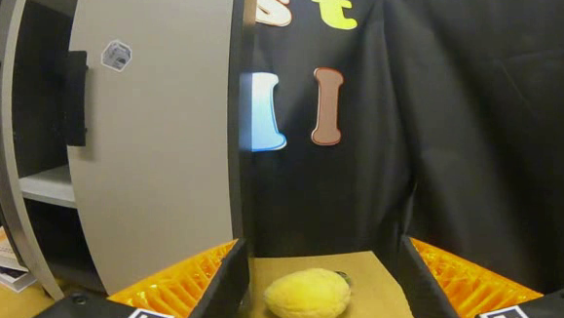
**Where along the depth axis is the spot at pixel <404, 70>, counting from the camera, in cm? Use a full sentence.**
The estimated depth of the spot at pixel <404, 70> from the camera is 111.3 cm.

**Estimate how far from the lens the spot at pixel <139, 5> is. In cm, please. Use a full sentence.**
Along the camera's viewing axis, the spot at pixel <139, 5> is 37.2 cm out.

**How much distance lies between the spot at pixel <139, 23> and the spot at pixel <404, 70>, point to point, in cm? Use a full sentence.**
The distance separating the spot at pixel <139, 23> and the spot at pixel <404, 70> is roughly 102.9 cm.

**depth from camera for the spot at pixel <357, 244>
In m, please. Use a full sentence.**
In this image, the depth of the spot at pixel <357, 244> is roughly 1.199 m.

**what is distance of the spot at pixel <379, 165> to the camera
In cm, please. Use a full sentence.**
In this image, the depth of the spot at pixel <379, 165> is roughly 118.7 cm.

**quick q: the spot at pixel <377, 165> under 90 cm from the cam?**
nope

